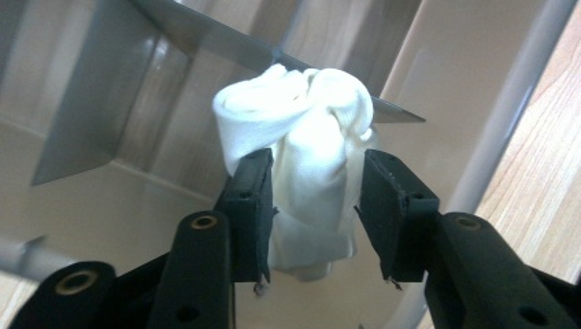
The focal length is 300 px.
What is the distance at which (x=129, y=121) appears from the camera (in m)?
0.150

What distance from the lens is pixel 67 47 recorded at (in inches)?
5.68

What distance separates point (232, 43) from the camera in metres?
0.116

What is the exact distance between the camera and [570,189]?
17.6 centimetres

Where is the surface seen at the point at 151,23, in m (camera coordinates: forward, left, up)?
(0.135, 0.064, 0.065)

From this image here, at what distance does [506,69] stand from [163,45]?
14.4 cm

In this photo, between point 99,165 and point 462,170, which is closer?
point 462,170

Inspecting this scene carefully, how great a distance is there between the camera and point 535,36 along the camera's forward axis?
8.0 cm

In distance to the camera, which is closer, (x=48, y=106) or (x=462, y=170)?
(x=462, y=170)

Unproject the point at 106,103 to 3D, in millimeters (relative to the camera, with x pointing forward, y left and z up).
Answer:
(125, 78, 26)

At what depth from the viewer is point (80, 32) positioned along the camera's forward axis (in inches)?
5.68

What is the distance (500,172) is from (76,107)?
211mm

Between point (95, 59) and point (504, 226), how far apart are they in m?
0.222

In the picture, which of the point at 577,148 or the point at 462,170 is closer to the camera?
the point at 462,170

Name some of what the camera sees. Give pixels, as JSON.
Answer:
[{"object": "divider", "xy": [207, 36]}, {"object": "rolled sock", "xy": [308, 156]}]

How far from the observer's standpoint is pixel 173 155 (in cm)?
15.4

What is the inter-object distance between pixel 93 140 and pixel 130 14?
0.179 feet

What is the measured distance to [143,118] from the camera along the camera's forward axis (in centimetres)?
15.1
